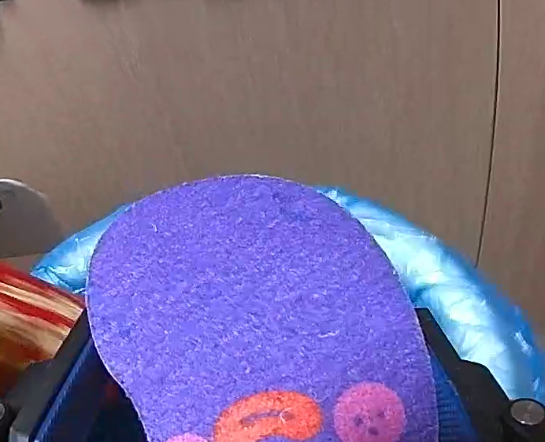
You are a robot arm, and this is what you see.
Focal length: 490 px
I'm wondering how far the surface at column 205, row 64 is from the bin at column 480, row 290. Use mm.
296
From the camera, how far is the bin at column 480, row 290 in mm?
174
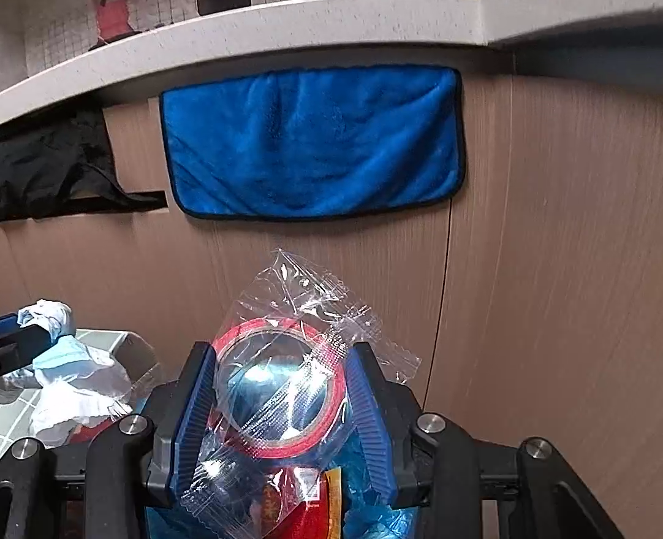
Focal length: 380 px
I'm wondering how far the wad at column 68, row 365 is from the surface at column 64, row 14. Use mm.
1345
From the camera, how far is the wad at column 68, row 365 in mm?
140
